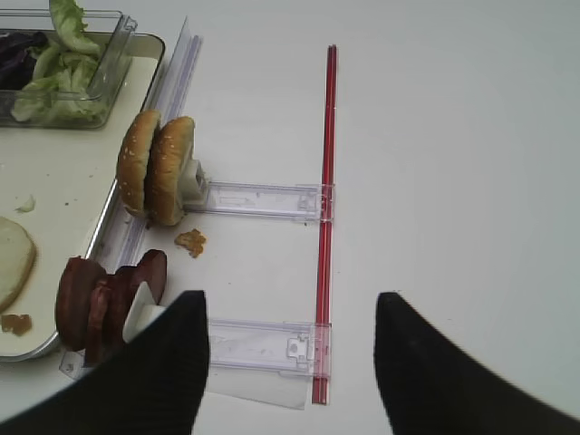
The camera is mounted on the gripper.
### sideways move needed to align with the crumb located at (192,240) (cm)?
Left 8.3 cm.

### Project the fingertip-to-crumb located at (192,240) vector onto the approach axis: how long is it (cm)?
~24.1 cm.

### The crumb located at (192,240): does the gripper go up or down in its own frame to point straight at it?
Down.

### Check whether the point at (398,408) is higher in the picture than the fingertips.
No.

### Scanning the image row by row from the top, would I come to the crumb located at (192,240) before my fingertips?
Yes.

